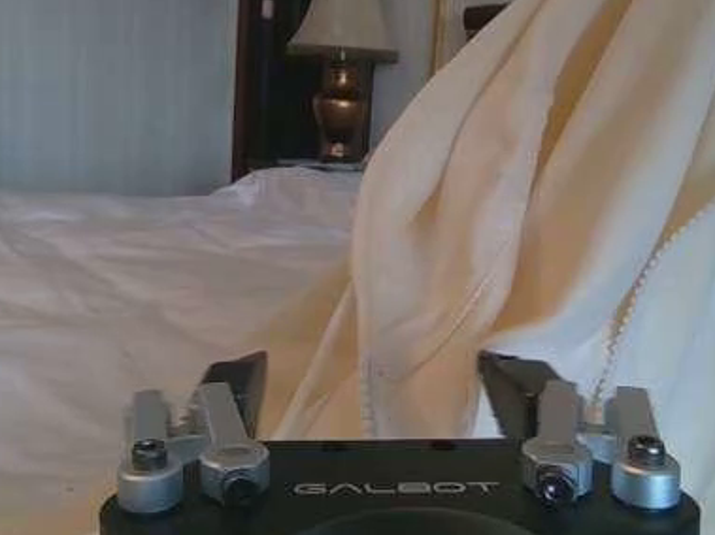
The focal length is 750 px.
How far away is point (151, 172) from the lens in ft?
12.636

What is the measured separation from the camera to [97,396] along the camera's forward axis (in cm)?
63.1

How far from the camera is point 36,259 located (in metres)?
1.049

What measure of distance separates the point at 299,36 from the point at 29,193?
4.795 feet

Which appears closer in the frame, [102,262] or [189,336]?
[189,336]

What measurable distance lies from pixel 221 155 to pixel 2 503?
3.717 metres

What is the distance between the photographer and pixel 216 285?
1.001 metres

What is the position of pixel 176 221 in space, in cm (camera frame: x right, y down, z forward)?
(-35.2, -9.1, 143.4)

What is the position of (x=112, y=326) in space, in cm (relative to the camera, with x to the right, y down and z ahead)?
(-25.7, 6.2, 77.9)

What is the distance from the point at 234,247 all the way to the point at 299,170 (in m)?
0.641

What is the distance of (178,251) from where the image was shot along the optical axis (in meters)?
1.206

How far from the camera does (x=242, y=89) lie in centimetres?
395.1

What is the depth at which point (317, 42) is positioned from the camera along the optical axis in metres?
2.699

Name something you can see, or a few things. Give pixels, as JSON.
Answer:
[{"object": "clothes", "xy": [614, 176]}]

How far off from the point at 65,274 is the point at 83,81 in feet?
9.413

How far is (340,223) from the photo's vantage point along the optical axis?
1.540m
